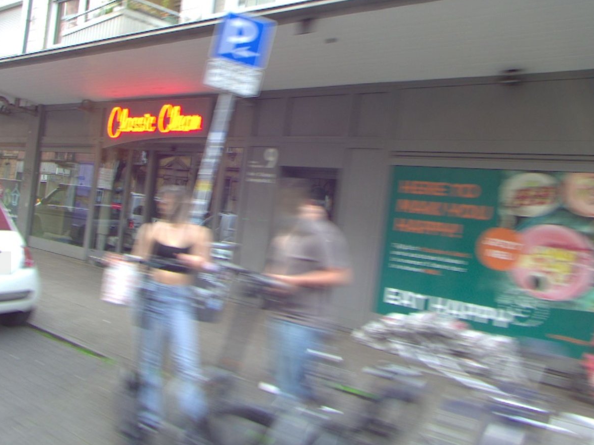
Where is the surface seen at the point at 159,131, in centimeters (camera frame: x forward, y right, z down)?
(930, -261, -165)

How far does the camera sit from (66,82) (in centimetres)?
946

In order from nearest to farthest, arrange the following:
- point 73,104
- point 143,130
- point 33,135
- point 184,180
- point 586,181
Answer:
point 586,181 < point 143,130 < point 73,104 < point 33,135 < point 184,180

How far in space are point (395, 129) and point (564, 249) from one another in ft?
8.14

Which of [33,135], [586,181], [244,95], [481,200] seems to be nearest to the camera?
[244,95]

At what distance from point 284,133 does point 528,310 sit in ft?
13.7

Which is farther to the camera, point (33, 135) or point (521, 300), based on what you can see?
point (33, 135)

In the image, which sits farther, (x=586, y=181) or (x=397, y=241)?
(x=397, y=241)

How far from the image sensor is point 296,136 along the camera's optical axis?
772 centimetres

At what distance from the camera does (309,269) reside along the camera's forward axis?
2.96 metres

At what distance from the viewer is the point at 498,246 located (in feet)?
19.7

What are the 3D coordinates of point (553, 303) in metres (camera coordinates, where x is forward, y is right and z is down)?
(5.62, 2.83, 0.87)

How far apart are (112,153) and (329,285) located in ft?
29.6

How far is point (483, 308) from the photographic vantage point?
19.9ft

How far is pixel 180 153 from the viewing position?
32.3 feet

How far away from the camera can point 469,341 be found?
5671 millimetres

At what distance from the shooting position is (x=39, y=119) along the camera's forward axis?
11680mm

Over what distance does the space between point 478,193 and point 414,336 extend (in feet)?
6.02

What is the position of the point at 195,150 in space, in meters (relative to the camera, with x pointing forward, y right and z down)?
(9.53, -1.96, -1.34)

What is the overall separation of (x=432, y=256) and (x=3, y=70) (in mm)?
8457

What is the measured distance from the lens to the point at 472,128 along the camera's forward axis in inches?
247

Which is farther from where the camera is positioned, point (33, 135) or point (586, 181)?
point (33, 135)

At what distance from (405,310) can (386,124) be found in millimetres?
2437
